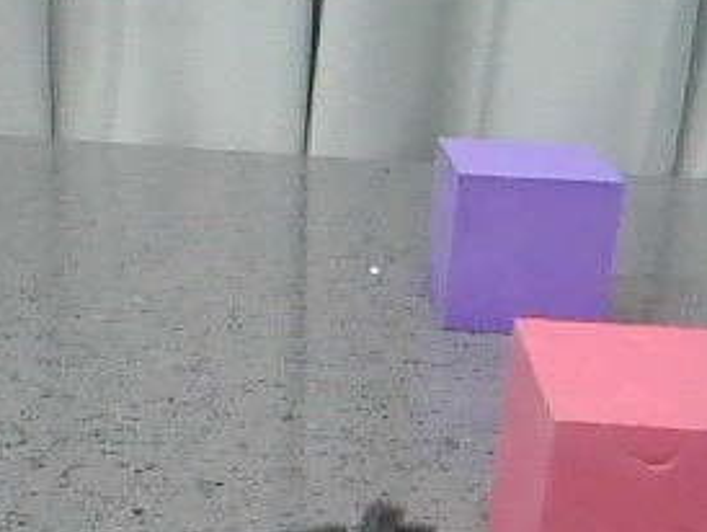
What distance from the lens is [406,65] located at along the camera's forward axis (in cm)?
69.8

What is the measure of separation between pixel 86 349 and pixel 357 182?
0.266 metres

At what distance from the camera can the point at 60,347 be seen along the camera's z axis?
427mm

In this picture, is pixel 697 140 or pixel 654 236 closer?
pixel 654 236

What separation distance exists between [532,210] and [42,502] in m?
0.212

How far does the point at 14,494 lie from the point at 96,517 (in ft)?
0.082

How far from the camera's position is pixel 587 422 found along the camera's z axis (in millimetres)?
258

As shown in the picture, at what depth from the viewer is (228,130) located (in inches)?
27.65

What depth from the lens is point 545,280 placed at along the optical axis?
468 millimetres

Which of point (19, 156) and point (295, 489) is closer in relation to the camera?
point (295, 489)

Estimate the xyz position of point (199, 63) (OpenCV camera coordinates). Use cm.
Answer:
(-8.3, -10.9, 69.0)

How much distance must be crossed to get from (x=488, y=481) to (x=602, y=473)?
0.099m

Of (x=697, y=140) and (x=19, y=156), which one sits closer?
(x=19, y=156)

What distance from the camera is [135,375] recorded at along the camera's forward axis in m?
0.409

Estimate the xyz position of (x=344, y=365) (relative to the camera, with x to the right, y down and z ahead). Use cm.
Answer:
(-0.3, 3.4, 43.1)

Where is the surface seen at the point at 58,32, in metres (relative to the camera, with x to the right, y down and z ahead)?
(-0.157, -0.123, 0.683)

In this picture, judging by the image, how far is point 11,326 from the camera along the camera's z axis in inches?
17.37

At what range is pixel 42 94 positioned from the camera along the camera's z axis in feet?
2.266

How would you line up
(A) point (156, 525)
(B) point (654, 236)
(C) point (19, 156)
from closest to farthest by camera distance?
(A) point (156, 525) → (B) point (654, 236) → (C) point (19, 156)

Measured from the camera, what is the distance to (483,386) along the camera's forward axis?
1.388 ft

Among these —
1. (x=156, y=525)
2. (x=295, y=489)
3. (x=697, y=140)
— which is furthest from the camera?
(x=697, y=140)

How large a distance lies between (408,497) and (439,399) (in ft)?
0.221

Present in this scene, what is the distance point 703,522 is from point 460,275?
208 millimetres
